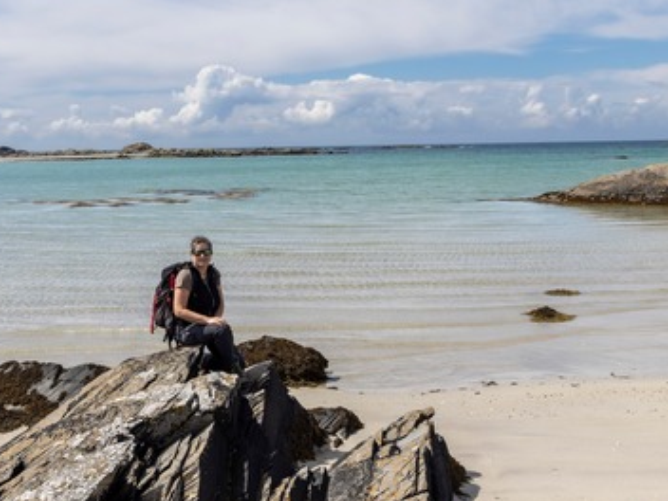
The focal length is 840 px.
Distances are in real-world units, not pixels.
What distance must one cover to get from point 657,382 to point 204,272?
780cm

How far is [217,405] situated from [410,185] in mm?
69816

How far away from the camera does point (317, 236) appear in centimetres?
3732

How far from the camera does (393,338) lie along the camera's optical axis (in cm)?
1764

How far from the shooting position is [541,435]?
36.3ft

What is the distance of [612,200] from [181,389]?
5257 centimetres

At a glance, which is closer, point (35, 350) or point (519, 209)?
point (35, 350)

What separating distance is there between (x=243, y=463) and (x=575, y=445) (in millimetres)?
4630

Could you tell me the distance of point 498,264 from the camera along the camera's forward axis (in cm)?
2868

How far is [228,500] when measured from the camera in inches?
302

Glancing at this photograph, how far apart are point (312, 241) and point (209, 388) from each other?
89.2 ft

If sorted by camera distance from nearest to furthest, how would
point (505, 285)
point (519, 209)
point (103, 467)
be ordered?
point (103, 467) < point (505, 285) < point (519, 209)

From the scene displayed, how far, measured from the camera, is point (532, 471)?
9.54 metres

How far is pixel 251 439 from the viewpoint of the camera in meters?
8.22

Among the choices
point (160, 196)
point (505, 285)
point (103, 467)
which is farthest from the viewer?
point (160, 196)

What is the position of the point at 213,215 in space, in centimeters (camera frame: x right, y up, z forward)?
(-716, 207, 4914)

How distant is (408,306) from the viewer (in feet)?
69.6

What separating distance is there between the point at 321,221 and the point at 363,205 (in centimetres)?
1055

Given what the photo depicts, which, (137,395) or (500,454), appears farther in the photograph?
(500,454)

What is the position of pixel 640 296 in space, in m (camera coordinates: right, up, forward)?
(7.68, -1.25, 22.96)

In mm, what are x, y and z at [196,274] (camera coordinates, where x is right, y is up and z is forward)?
(-1710, -293, 10252)

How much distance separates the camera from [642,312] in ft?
68.2

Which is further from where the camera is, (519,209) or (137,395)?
(519,209)
